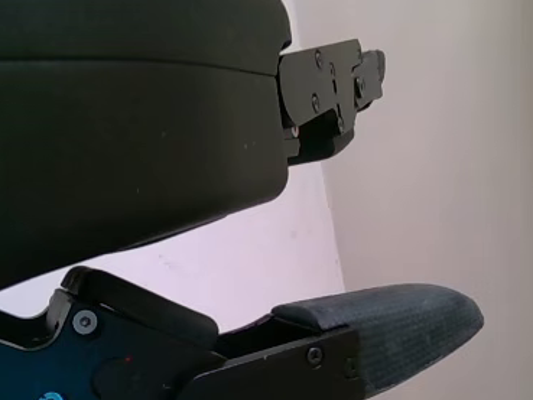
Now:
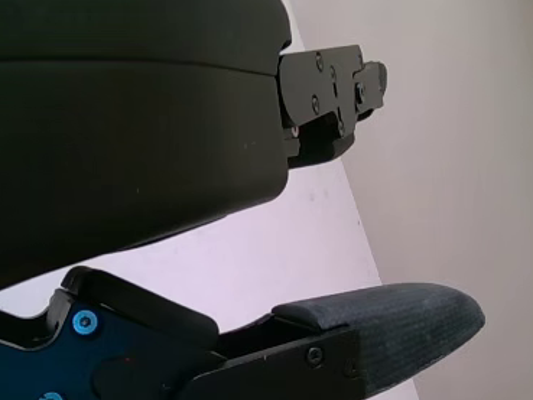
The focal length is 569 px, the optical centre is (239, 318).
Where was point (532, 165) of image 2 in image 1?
[511, 228]
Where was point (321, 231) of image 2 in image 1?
[299, 264]
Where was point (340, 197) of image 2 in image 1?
[322, 230]
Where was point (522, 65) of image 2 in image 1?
[515, 131]
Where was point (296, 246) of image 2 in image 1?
[272, 278]
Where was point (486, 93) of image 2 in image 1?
[477, 151]
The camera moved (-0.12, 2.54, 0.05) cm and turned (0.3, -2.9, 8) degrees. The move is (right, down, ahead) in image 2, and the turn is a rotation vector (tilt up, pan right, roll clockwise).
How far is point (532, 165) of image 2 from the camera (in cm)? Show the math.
In image 1: (511, 228)
Lens distortion: small
Corrected for the turn = (511, 228) rotated by (-0.3, 2.9, -8) degrees = (531, 189)
Parallax in y = 189 − 165 = 24 px
Pixels from centre = 189 − 318 = -129 px
Depth = (focal length × move down − pixels from centre × move ahead) / parallax = (569 × 2.54 − (-129) × 0.05) / 24 = (1445.26 − (-6.45)) / 24 = 1451.71 / 24 = 60.5 cm
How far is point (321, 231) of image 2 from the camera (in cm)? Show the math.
In image 1: (299, 264)
Lens distortion: small
Corrected for the turn = (299, 264) rotated by (-0.3, 2.9, -8) degrees = (320, 257)
Parallax in y = 257 − 231 = 26 px
Pixels from centre = 257 − 318 = -61 px
Depth = (focal length × move down − pixels from centre × move ahead) / parallax = (569 × 2.54 − (-61) × 0.05) / 26 = (1445.26 − (-3.05)) / 26 = 1448.31 / 26 = 55.7 cm
